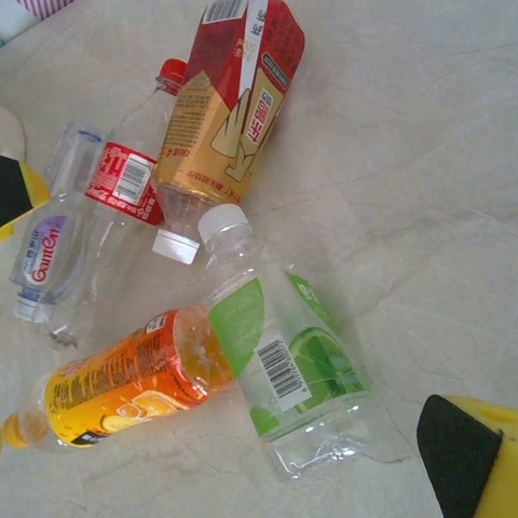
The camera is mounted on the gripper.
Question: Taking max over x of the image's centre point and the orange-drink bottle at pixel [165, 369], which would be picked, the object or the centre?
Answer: The centre

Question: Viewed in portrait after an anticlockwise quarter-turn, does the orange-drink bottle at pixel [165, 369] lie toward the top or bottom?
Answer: Bottom

